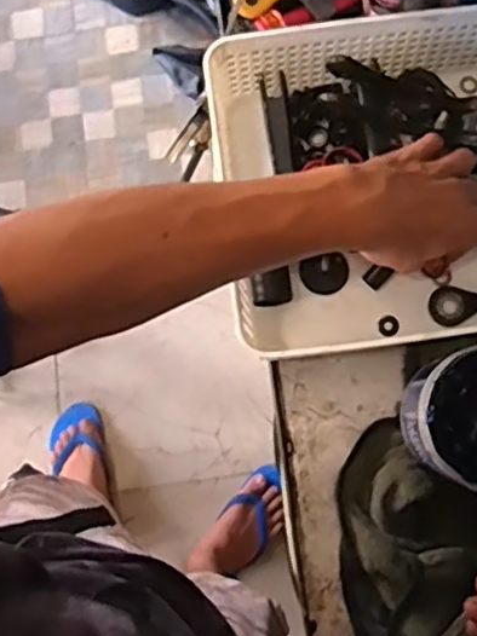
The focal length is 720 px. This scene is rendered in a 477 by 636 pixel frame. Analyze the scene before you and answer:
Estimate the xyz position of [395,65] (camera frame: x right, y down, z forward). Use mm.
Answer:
(131, -211, 581)

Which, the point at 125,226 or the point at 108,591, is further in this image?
the point at 108,591

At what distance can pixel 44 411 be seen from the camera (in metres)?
1.50

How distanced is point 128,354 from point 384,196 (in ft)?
3.52

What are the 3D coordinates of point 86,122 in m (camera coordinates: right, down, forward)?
(-0.325, -0.429, 1.591)

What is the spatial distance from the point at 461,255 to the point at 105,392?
3.427 feet

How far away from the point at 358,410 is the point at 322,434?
0.04 m

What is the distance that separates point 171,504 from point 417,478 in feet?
3.13

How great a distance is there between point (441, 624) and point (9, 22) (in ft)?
5.12

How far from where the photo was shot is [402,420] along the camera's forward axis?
569mm

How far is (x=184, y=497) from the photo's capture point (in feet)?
4.69

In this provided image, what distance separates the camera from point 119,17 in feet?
5.37

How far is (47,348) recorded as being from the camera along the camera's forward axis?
1.295 ft

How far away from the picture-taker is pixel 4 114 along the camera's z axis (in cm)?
160.6

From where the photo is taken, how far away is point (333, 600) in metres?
0.57

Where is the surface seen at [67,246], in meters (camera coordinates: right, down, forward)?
(-0.083, -0.037, 0.365)

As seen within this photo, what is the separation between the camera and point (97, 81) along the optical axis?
1.59m

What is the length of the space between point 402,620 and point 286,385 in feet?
0.64

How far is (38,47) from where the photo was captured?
1620 mm
